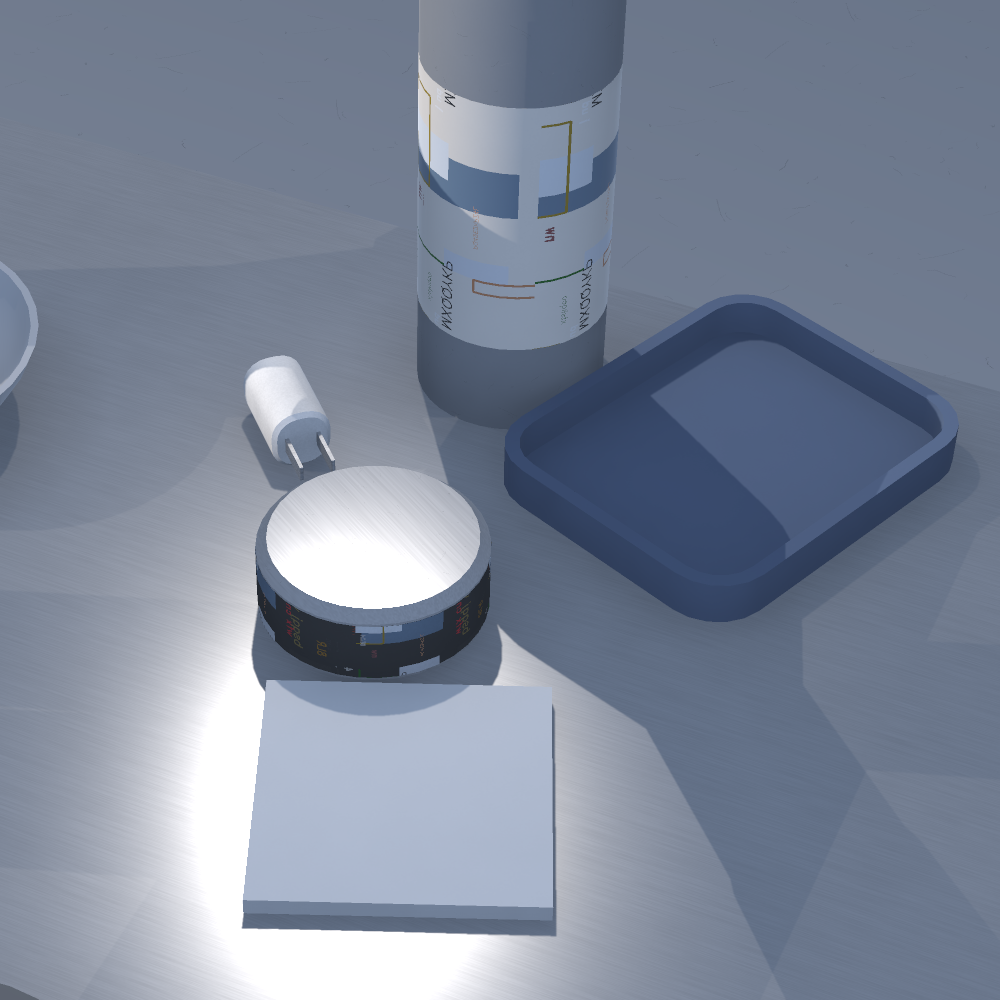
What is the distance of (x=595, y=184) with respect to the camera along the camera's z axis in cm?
98.4

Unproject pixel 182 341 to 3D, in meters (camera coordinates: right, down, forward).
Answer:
(-0.131, -0.065, 1.083)

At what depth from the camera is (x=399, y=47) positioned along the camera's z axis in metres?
2.625

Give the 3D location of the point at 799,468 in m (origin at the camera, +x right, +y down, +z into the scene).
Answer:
(0.117, -0.012, 1.027)

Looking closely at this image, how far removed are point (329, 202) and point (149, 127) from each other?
0.701 ft

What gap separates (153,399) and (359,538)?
0.153 metres

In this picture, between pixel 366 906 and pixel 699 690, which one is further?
pixel 699 690

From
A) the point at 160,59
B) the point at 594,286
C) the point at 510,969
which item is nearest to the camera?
the point at 510,969

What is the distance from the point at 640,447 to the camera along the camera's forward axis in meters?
1.034

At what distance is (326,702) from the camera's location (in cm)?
91.9

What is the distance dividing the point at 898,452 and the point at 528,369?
0.492 ft

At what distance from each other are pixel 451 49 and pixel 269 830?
286mm

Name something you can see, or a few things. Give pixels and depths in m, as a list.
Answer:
- tile (403, 801): 0.885 m
- can (373, 572): 0.928 m

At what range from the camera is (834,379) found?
106.9cm

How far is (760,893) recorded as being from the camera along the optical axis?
867 millimetres

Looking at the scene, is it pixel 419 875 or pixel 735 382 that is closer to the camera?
pixel 419 875

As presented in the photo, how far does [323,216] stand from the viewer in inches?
45.38

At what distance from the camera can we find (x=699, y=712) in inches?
36.57
